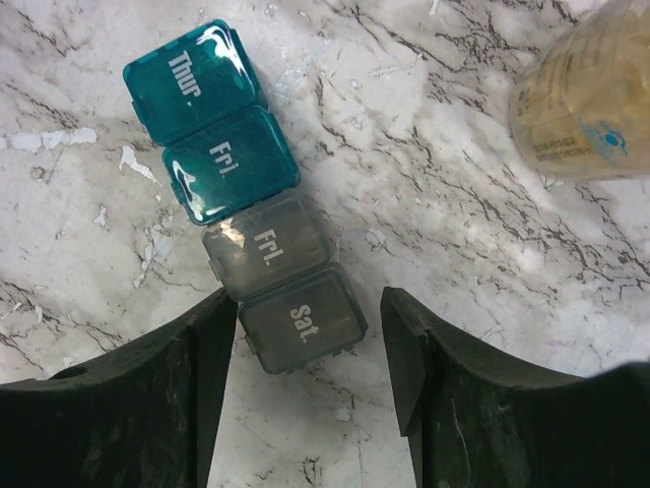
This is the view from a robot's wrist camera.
depth of pixel column 325, row 287
(A) 12.9 centimetres
(B) 1.4 centimetres
(C) 6.2 centimetres
(D) 2.9 centimetres
Answer: A
Between pixel column 145, row 427 and pixel column 628, row 310, how far is it?
(A) 34.2 centimetres
(B) 8.2 centimetres
(C) 70.0 centimetres
(D) 16.7 centimetres
Answer: D
Which is the far one, pixel column 47, row 68 or pixel column 145, row 427?
(A) pixel column 145, row 427
(B) pixel column 47, row 68
Answer: B
If I'm looking through this camera, how far away is pixel column 380, row 92?
(A) 14.5 centimetres
(B) 22.7 centimetres
Answer: A
What's the range from the camera to pixel column 628, row 310?
(A) 28.3 centimetres
(B) 8.0 centimetres
(C) 15.0 centimetres
Answer: C
What distance separates pixel column 173, row 278 from the camera?
(A) 7.5 centimetres
(B) 33.7 centimetres
(C) 3.5 centimetres
(D) 15.9 centimetres
Answer: D
What's the distance between pixel column 47, row 68 and pixel column 380, row 92?
(A) 21.2 centimetres
(B) 7.6 centimetres
(C) 12.7 centimetres
Answer: C
Camera distance of pixel column 485, row 314?
(A) 15.4 centimetres
(B) 138.0 centimetres
(C) 31.9 centimetres
(D) 66.4 centimetres
Answer: A
